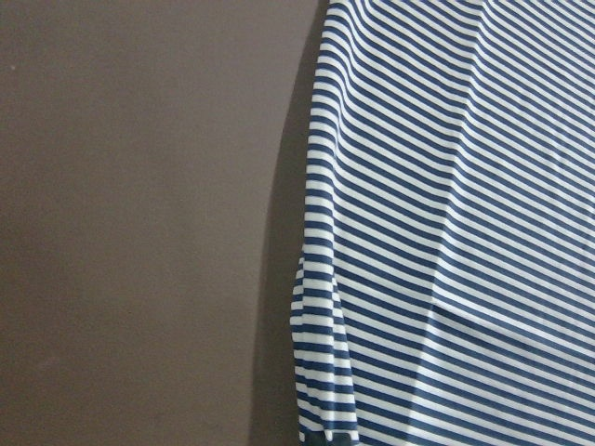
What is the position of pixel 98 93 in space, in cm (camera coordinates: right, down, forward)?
(-7.7, -5.1, 16.7)

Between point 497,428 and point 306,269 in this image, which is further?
point 497,428

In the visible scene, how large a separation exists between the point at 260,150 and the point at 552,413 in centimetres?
20.6

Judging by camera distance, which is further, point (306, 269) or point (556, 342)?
point (556, 342)

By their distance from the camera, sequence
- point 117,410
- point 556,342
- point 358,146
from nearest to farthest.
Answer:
point 117,410 → point 358,146 → point 556,342

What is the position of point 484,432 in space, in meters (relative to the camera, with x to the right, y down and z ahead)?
(0.092, 0.102, 0.212)

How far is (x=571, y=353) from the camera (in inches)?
9.45

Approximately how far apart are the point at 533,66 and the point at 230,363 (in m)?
0.243

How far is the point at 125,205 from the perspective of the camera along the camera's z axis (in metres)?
0.165

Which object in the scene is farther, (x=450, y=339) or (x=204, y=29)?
(x=450, y=339)

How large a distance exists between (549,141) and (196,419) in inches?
9.56

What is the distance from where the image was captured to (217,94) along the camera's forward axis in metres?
0.182

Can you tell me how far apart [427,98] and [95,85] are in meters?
0.159

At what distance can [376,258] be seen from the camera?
20.1 centimetres

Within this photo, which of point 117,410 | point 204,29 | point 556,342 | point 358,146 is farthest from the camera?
point 556,342

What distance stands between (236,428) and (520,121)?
0.222 metres

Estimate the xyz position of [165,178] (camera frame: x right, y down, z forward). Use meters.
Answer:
(-0.053, -0.018, 0.171)

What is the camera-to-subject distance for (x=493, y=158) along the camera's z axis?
238mm

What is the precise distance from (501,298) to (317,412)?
0.122m

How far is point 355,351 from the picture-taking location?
0.190m

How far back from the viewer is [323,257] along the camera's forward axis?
175mm

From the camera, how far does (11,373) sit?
0.484ft

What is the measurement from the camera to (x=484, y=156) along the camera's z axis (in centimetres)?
23.7
